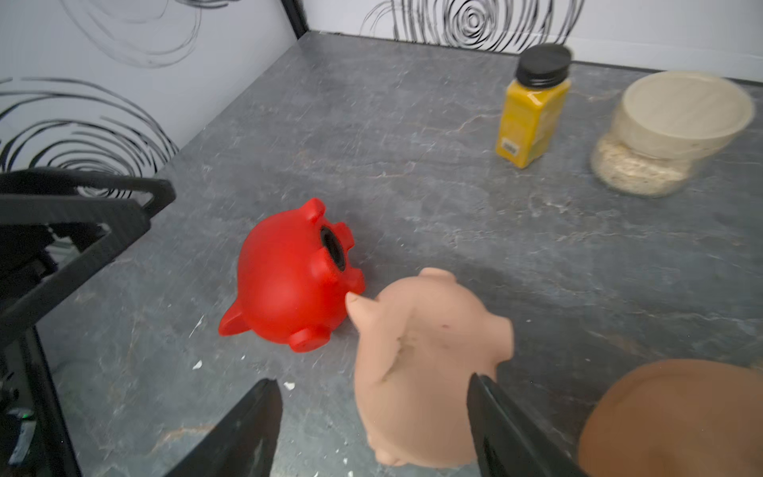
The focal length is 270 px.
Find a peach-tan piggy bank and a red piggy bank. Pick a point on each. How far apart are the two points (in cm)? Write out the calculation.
Peach-tan piggy bank: pixel (433, 338), depth ≈ 15.5 cm
Red piggy bank: pixel (298, 277), depth ≈ 20.2 cm
Difference in the image plane ≈ 9.6 cm
Depth difference = 20.2 - 15.5 = 4.7 cm
Straight-line distance = √(difference in the image plane² + depth difference²) = √(9.6² + 4.7²) = 10.7 cm
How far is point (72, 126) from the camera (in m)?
0.446
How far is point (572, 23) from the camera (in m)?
0.377
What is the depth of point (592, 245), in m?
0.252
